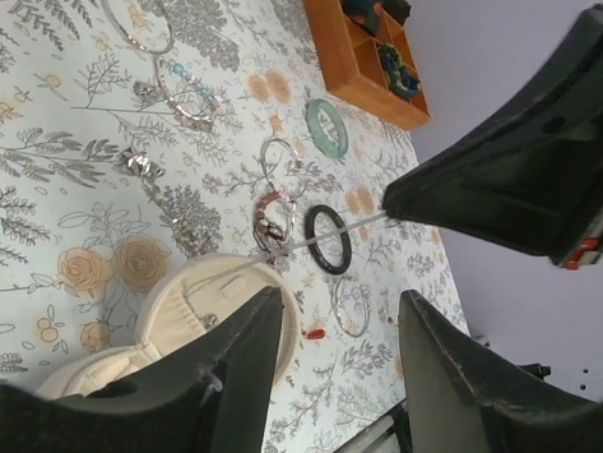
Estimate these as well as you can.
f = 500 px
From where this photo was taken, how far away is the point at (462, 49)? 87.1 cm
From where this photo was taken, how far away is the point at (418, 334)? 11.1 cm
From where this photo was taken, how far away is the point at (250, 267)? 31.7 cm
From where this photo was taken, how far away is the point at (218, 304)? 31.2 cm
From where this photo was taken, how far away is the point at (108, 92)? 36.0 cm
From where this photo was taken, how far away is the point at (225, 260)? 30.6 cm
